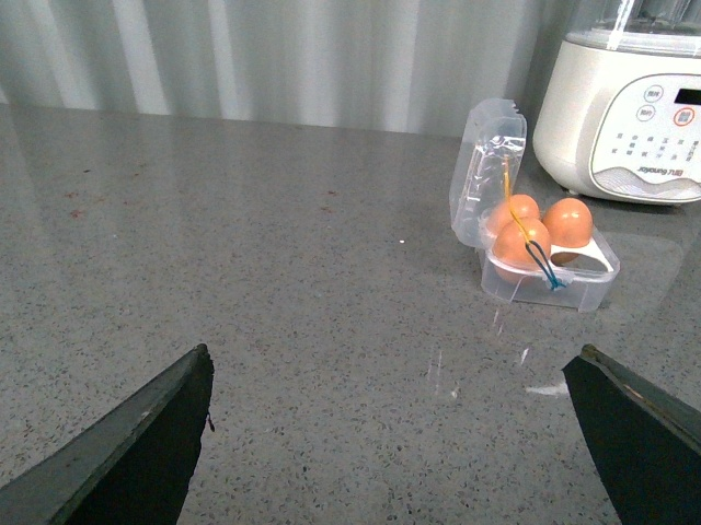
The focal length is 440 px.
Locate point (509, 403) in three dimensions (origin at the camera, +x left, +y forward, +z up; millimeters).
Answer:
(-96, 259, -80)

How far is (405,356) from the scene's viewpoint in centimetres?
28.9

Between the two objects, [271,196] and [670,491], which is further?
[271,196]

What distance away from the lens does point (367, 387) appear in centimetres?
26.4

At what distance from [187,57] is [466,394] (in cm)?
70.9

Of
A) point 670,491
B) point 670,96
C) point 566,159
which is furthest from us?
point 566,159

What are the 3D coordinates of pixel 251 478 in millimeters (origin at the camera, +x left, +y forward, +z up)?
(48, 213, -102)

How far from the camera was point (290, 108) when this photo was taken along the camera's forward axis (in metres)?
0.747

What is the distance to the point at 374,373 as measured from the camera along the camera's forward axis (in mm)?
274

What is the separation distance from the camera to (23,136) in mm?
637

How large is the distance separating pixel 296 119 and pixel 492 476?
669mm

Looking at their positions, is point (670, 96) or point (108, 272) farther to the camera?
point (670, 96)

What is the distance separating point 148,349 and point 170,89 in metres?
0.618

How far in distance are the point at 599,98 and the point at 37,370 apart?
21.75 inches

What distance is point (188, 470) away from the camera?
3.48 inches

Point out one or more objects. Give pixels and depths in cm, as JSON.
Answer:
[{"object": "box", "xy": [544, 281], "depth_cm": 32.3}]

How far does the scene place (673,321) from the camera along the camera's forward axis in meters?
0.335

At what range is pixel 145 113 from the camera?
774 mm
